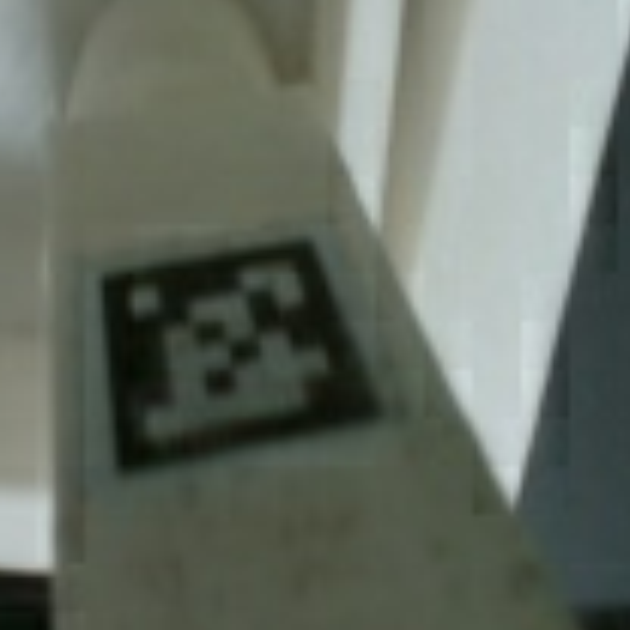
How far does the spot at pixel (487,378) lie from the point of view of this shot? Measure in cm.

The depth is 12.4 cm.

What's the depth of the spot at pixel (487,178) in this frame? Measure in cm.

I'd say 11.8 cm.

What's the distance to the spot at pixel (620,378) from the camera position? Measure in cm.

Depth: 16.4 cm.

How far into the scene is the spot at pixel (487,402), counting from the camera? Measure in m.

That's 0.125 m.

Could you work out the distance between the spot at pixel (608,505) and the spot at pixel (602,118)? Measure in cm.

The distance is about 6.3 cm.

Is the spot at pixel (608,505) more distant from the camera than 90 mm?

Yes

